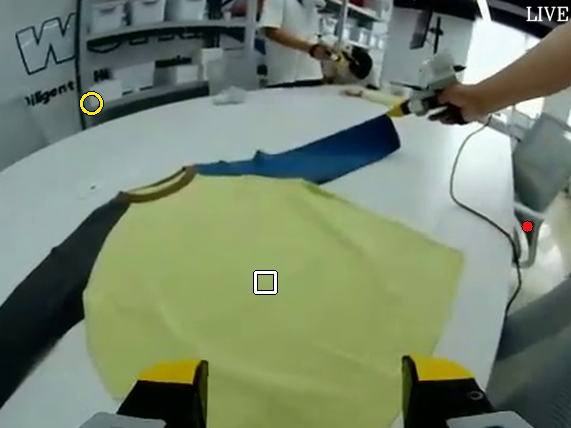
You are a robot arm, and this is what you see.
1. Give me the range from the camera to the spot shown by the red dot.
About 65.0 cm.
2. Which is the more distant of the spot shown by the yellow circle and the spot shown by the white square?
The spot shown by the yellow circle.
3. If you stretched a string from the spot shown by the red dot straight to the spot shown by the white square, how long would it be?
About 92.1 cm.
